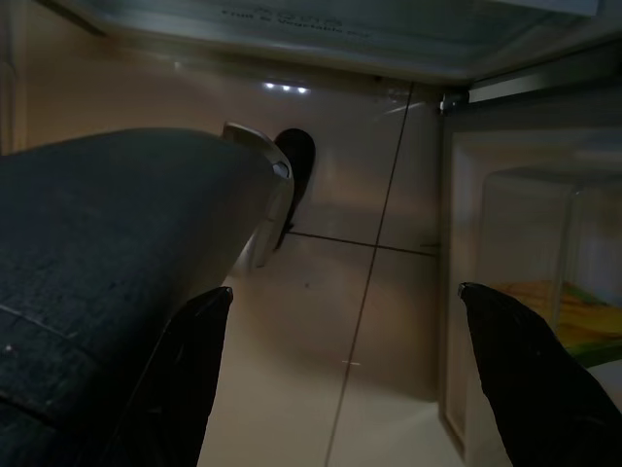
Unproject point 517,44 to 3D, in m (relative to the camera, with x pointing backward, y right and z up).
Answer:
(-0.340, 0.179, 0.160)

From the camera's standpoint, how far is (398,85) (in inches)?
21.82

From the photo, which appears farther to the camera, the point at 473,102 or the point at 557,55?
the point at 473,102

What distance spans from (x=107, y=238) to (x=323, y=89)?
51.0 centimetres

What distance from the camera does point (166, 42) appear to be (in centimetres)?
53.4

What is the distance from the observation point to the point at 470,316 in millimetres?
107

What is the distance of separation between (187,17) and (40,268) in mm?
462

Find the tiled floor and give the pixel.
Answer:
[330, 322]

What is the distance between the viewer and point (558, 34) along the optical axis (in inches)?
11.08

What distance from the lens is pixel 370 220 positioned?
60.2 centimetres

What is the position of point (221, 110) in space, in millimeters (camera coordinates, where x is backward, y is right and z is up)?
(-569, -130, 171)

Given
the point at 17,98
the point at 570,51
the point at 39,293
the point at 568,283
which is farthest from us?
the point at 17,98

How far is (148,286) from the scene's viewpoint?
0.10 meters

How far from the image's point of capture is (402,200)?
59.2 centimetres

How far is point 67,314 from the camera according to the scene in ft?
0.25

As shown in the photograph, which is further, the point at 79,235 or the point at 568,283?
the point at 568,283

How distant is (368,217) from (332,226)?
2.22 inches

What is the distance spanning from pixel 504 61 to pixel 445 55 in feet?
0.33
